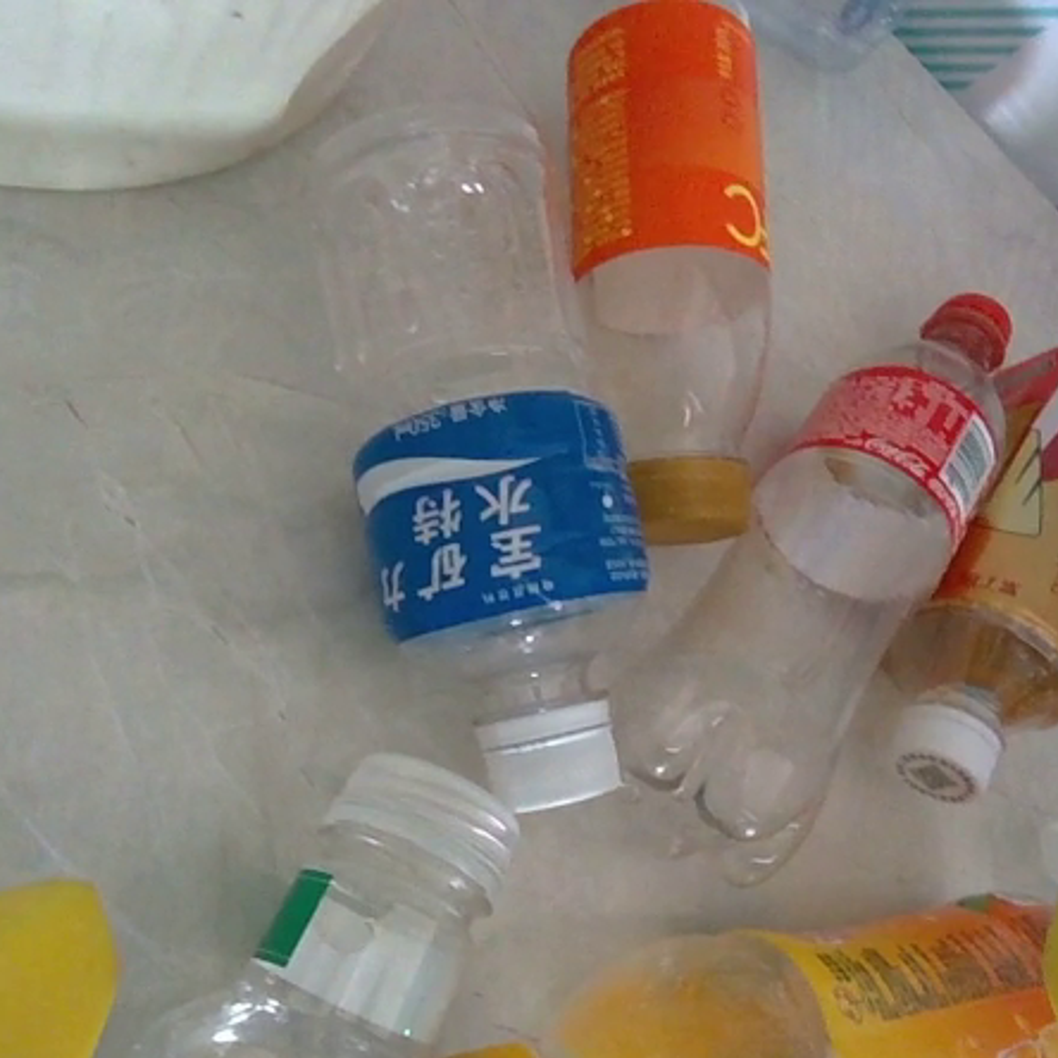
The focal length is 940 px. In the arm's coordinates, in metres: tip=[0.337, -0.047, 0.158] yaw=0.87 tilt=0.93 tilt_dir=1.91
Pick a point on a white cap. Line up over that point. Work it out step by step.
White cap: pixel (549, 761)
Spot straight below the gripper: (218, 900)
Error right in the picture ≈ 0.056 m
Error up in the picture ≈ 0.029 m
Picture right, in the arm's axes = (cos(yaw), sin(yaw)) = (cos(0.87), sin(0.87)) = (0.645, 0.764)
Picture up, in the arm's axes = (-sin(yaw), cos(yaw)) = (-0.764, 0.645)
Move = error right × picture right + error up × picture up = 0.056 × (0.645, 0.764) + 0.029 × (-0.764, 0.645) = (0.014, 0.061) m
Goal = tip + move = (0.337, -0.047) + (0.014, 0.061) = (0.351, 0.014) m
Length of the move = √(0.014² + 0.061²) = 0.063 m
Already lined up (within 0.02 m)? 0.063 ≥ 0.02, so no
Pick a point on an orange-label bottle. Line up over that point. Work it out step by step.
Orange-label bottle: pixel (666, 148)
Spot straight below the gripper: (218, 900)
Error right in the picture ≈ 0.082 m
Error up in the picture ≈ 0.193 m
Picture right, in the arm's axes = (cos(yaw), sin(yaw)) = (cos(0.87), sin(0.87)) = (0.645, 0.764)
Picture up, in the arm's axes = (-sin(yaw), cos(yaw)) = (-0.764, 0.645)
Move = error right × picture right + error up × picture up = 0.082 × (0.645, 0.764) + 0.193 × (-0.764, 0.645) = (-0.095, 0.187) m
Goal = tip + move = (0.337, -0.047) + (-0.095, 0.187) = (0.242, 0.140) m
Length of the move = √((-0.095)² + 0.187²) = 0.210 m
Already lined up (within 0.02 m)? 0.210 ≥ 0.02, so no
